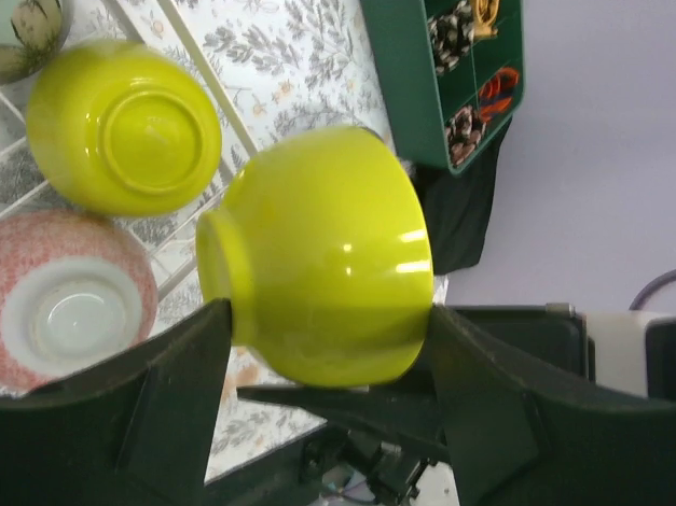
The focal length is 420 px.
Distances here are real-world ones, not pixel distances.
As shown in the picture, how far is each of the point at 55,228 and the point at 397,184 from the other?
0.20 metres

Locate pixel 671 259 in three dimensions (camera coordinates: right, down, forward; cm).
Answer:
(48.1, 1.0, 61.0)

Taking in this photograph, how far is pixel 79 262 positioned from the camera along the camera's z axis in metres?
0.23

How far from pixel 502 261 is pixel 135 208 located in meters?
0.67

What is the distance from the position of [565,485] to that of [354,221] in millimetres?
87

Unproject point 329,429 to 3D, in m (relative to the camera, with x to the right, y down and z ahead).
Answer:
(-0.012, 0.252, 0.599)

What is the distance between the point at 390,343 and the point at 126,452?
0.292 feet

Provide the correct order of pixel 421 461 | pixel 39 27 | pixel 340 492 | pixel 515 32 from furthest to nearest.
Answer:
pixel 340 492
pixel 515 32
pixel 421 461
pixel 39 27

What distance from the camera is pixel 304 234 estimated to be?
0.13 meters

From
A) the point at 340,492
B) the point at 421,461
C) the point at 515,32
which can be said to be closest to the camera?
the point at 421,461

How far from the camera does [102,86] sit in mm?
218

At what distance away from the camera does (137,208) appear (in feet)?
0.82

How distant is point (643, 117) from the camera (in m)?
0.62

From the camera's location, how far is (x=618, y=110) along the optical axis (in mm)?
639

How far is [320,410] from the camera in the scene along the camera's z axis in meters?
0.17

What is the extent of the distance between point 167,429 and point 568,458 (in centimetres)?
7.7

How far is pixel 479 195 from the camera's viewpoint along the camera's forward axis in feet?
2.36

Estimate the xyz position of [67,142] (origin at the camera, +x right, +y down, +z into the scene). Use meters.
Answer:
(-0.141, -0.058, 0.218)

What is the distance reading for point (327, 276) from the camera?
0.13m

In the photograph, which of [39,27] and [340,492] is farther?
[340,492]

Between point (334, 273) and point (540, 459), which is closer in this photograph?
point (540, 459)

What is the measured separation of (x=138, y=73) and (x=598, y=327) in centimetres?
25.4

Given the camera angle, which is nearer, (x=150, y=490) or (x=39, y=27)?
(x=150, y=490)
